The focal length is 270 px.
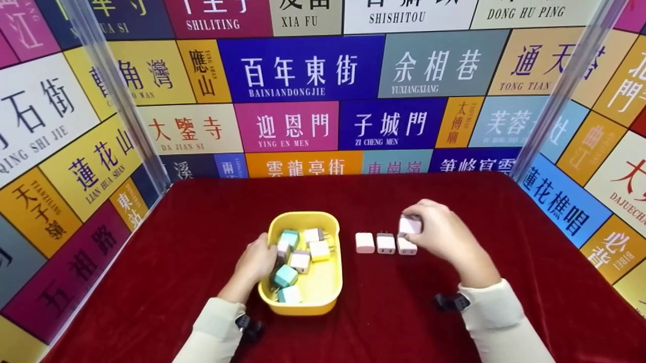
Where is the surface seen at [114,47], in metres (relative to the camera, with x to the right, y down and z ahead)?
(-0.501, -0.341, 0.657)

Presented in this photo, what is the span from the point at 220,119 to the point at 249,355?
61.2cm

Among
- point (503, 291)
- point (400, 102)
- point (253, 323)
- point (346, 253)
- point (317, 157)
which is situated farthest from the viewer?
point (317, 157)

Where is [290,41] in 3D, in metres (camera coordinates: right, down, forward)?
(-0.063, -0.352, 0.647)

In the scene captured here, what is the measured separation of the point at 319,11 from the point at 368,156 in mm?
430

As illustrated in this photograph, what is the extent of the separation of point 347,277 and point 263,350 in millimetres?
220

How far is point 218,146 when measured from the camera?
0.842m

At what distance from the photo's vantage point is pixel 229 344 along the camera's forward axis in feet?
1.403

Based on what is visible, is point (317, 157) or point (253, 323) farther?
point (317, 157)

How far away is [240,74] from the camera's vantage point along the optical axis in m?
0.701

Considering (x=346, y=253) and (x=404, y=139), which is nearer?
(x=346, y=253)

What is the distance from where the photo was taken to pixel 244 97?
74.4cm

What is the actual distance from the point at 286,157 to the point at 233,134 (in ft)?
0.585

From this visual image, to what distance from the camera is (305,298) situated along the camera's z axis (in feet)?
1.758

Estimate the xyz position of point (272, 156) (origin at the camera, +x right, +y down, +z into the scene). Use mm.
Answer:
(-144, -94, 867)

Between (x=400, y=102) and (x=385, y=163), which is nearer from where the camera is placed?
(x=400, y=102)

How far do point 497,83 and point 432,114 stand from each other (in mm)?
176

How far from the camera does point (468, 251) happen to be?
0.406m

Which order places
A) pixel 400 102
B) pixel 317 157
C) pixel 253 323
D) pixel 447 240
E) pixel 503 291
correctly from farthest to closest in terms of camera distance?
pixel 317 157 > pixel 400 102 > pixel 253 323 > pixel 447 240 > pixel 503 291

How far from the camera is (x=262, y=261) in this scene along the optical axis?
516 mm

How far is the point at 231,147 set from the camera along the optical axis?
2.765ft

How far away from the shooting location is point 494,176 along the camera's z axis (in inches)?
33.17

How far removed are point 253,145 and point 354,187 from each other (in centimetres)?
34.6
